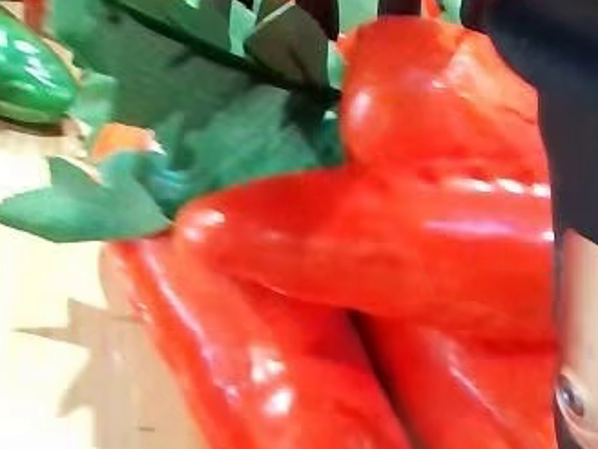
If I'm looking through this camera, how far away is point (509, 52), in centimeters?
Roughly 5.5 centimeters from the viewpoint.
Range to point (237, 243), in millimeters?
92 millimeters.
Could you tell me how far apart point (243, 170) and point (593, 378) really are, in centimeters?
Best guess: 7.5 centimeters.
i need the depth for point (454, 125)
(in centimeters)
Around 9.6 centimeters.
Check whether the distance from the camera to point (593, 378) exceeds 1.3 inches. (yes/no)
Yes.
